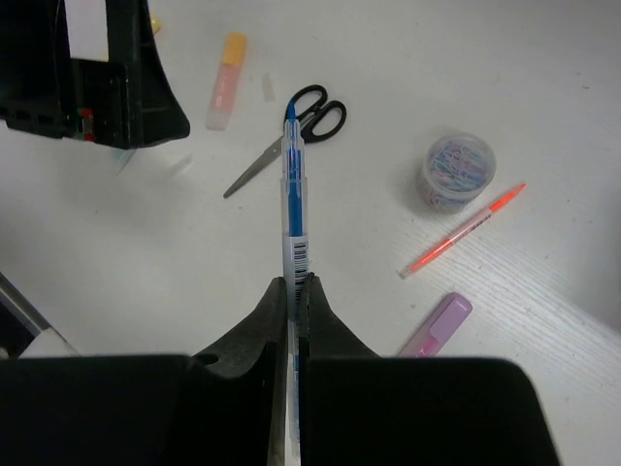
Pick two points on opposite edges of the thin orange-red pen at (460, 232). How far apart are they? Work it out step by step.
Physical size: about 14.8 cm
Endpoints: (403, 277), (525, 183)
Size in the image = sqrt((525 - 403)^2 + (277 - 183)^2) = 154 px
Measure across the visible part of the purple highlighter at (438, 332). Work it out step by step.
Physical size: about 2.5 cm
Endpoints: (424, 320), (447, 339)
Size in the image = sqrt((447 - 424)^2 + (339 - 320)^2) = 30 px
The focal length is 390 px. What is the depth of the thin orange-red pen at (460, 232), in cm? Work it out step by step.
Depth = focal length * physical size / size in the image = 390 * 14.8 / 154 = 37.5 cm
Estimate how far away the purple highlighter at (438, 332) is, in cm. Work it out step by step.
Depth = focal length * physical size / size in the image = 390 * 2.5 / 30 = 32.5 cm
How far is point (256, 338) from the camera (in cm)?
8.7
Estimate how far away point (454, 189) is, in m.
0.33
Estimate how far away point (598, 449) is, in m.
0.31
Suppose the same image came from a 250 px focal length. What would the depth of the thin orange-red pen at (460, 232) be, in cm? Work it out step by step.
Depth = focal length * physical size / size in the image = 250 * 14.8 / 154 = 24.0 cm
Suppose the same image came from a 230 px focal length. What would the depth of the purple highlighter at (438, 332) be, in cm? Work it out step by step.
Depth = focal length * physical size / size in the image = 230 * 2.5 / 30 = 19.2 cm
